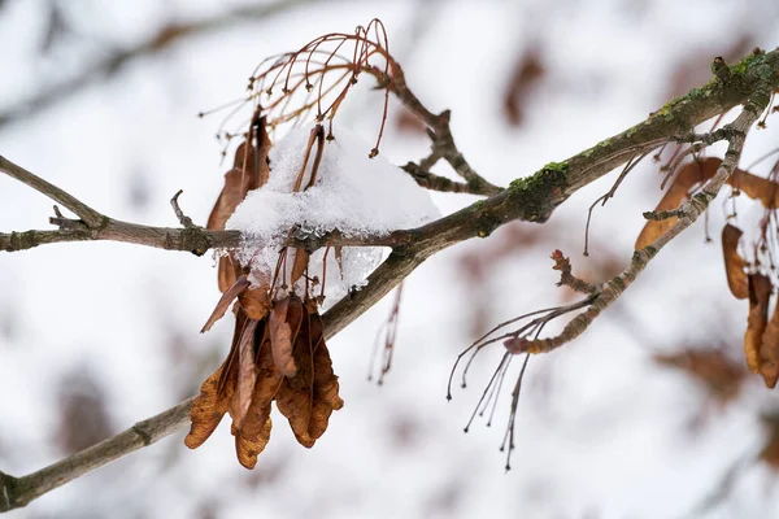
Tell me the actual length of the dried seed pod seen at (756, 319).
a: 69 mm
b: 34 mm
b
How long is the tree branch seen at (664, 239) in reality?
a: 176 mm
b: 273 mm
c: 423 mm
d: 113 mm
d
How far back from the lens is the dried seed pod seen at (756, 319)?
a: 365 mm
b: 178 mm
a
